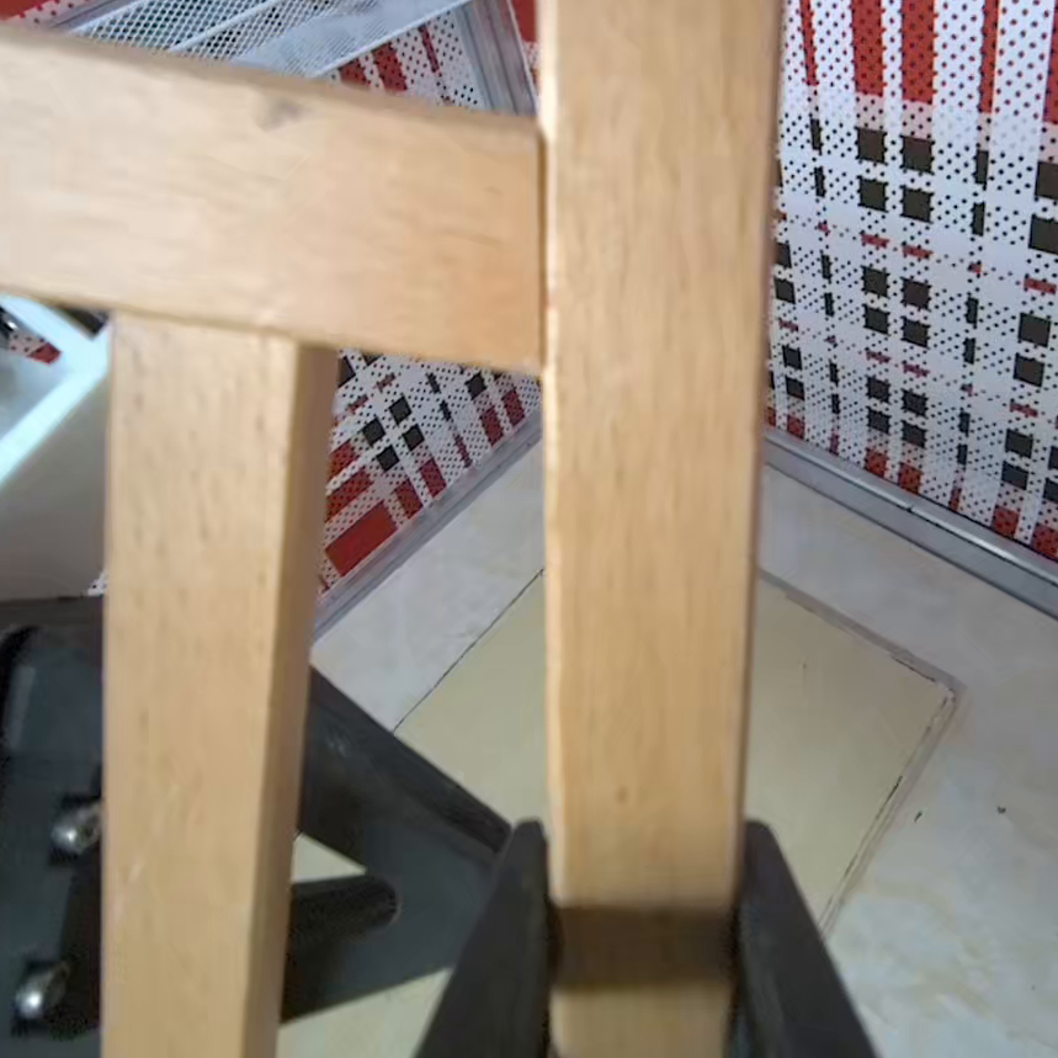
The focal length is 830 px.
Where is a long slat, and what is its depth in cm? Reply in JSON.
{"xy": [219, 403], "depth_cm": 7.4}
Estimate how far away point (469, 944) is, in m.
0.076
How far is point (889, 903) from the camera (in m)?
0.468
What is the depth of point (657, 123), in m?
0.063
